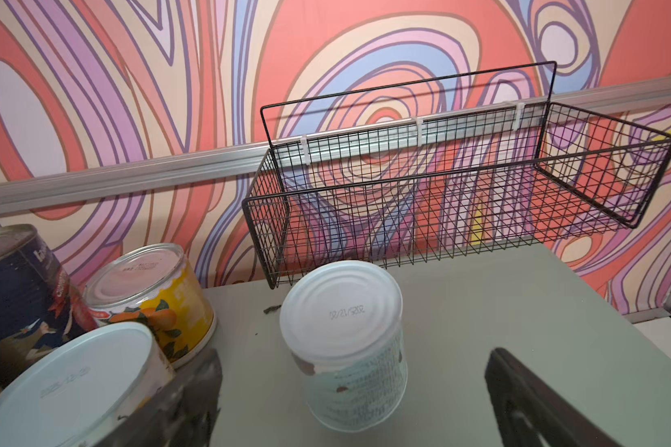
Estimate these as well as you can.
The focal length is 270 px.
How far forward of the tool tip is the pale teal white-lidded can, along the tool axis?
39 mm from the fingertips.
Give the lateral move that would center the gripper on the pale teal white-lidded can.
Probably 5 mm to the left.
